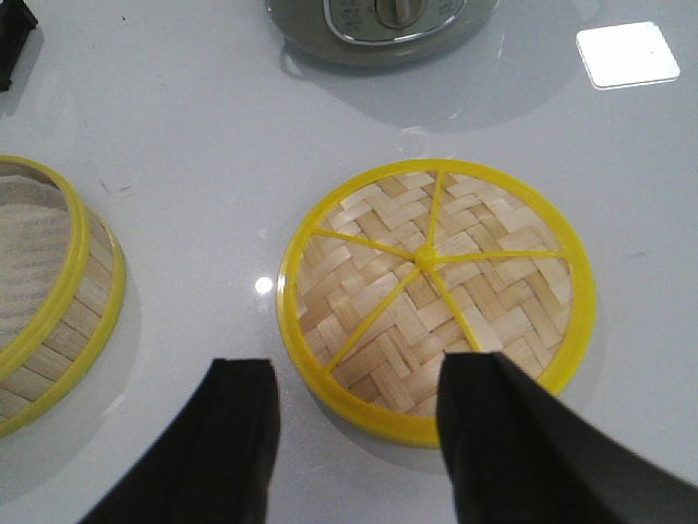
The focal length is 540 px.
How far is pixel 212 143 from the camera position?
0.515m

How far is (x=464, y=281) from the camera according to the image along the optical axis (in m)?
0.361

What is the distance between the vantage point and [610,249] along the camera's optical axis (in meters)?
0.398

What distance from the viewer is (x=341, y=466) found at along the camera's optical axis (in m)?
0.344

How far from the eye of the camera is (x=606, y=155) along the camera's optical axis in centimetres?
44.3

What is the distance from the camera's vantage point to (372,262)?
38.1 centimetres

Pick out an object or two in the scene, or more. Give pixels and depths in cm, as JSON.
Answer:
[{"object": "woven lid", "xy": [436, 296], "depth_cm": 35.7}]

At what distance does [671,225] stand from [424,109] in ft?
0.735

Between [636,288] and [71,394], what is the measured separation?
0.412 m

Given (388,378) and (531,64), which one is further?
(531,64)

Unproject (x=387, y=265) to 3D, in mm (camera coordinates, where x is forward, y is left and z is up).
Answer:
(375, -30, -11)

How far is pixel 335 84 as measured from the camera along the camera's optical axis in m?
0.535

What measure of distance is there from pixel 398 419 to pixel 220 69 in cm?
41.4

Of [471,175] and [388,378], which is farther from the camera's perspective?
[471,175]

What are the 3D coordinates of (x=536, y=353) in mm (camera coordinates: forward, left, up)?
(340, -120, -65)

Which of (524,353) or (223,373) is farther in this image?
(524,353)

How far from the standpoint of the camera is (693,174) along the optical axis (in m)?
0.422

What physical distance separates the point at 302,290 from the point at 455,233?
0.386ft
